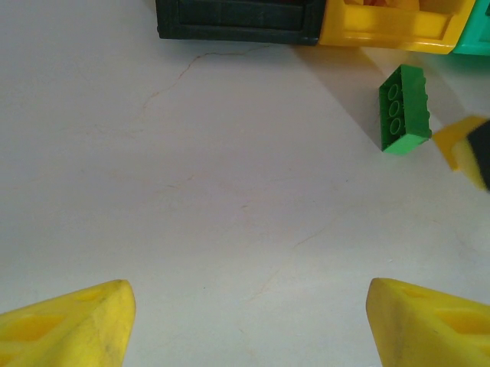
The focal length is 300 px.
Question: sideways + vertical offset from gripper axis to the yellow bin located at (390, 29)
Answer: You'd move 0.112 metres right and 0.080 metres up.

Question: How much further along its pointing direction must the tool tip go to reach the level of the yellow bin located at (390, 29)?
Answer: 0.196 metres in the pointing direction.

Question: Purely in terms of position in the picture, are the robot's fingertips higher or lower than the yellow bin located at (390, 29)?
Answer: The robot's fingertips are lower in the picture.

